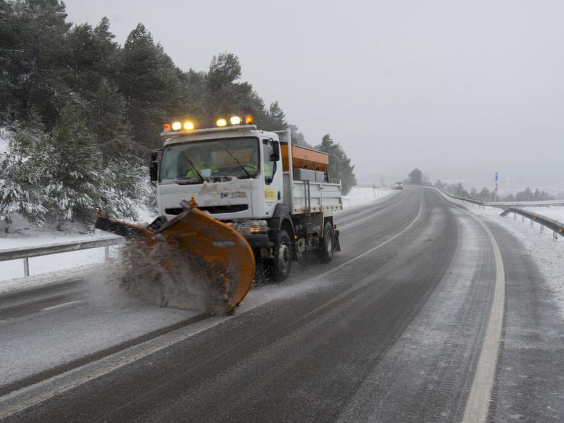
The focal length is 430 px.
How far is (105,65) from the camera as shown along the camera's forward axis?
95.0 feet

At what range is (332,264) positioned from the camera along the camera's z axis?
9.96 meters

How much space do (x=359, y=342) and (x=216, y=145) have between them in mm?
4298

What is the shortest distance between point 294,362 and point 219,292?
79.1 inches

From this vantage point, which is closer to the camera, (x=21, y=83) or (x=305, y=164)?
(x=305, y=164)

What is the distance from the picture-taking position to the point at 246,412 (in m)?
3.00

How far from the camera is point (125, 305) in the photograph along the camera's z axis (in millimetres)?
6070

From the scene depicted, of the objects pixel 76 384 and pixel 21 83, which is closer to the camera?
pixel 76 384

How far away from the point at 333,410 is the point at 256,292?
4.05 metres

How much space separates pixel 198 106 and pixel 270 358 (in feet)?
108

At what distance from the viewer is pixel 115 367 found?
379 centimetres

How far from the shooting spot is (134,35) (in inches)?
1156

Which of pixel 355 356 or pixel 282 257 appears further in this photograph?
pixel 282 257

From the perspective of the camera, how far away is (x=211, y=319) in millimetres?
5387

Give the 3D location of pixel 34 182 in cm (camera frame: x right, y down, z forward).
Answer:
(-841, -98, 1427)

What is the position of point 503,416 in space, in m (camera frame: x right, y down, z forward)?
(1.51, 1.40, 2.98)

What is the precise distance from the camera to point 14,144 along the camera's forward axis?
14.8 meters

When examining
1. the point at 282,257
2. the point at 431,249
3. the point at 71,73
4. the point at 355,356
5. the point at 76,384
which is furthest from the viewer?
the point at 71,73

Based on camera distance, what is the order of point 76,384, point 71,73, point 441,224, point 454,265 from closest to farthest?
point 76,384 → point 454,265 → point 441,224 → point 71,73

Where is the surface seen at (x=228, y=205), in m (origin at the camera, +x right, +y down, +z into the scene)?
(-0.89, -0.10, 7.08)

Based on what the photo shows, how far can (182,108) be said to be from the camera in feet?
102

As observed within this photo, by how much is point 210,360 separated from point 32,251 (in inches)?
287

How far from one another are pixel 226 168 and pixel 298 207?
6.64ft
